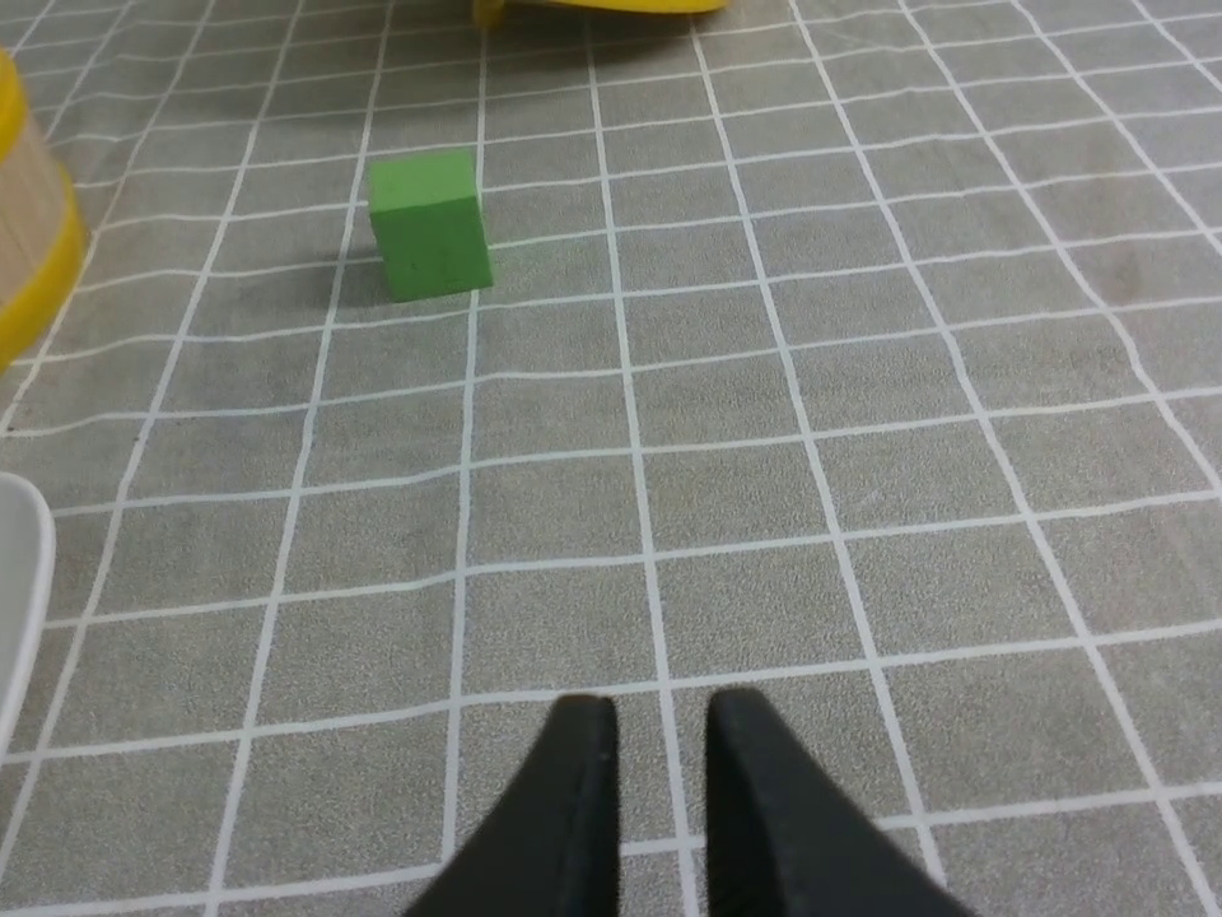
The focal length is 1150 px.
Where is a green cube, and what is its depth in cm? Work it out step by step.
Position in the image: (424, 186)
Opposite edges: (416, 155), (439, 295)
Size in the image = sqrt((439 - 416)^2 + (295 - 155)^2) = 142 px
Actual size ≈ 4.9 cm
Depth = focal length * actual size / size in the image = 1150 * 4.9 / 142 = 39.7 cm
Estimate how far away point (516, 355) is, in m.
0.372
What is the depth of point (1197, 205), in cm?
40.0
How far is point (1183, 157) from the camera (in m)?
0.423
